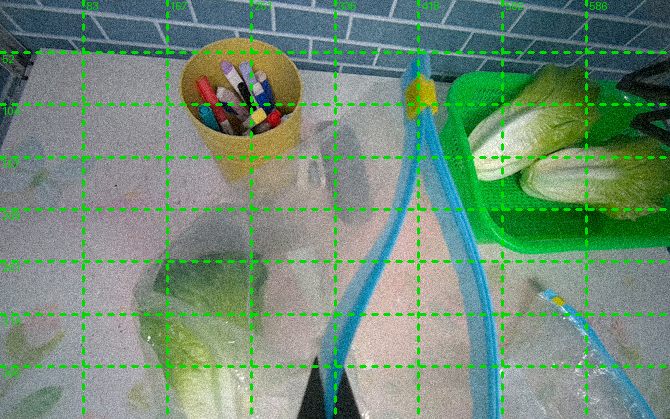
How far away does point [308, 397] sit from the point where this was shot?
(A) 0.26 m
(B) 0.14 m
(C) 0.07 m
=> (C) 0.07 m
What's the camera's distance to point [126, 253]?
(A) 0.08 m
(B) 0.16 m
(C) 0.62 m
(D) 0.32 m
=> (D) 0.32 m
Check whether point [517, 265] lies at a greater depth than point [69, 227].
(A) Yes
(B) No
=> (A) Yes
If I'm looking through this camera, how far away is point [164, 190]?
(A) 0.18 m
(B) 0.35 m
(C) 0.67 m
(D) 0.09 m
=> (B) 0.35 m
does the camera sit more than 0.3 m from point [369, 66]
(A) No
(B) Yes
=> (B) Yes
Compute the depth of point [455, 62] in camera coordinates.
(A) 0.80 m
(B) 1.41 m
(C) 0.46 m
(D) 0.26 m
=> (C) 0.46 m
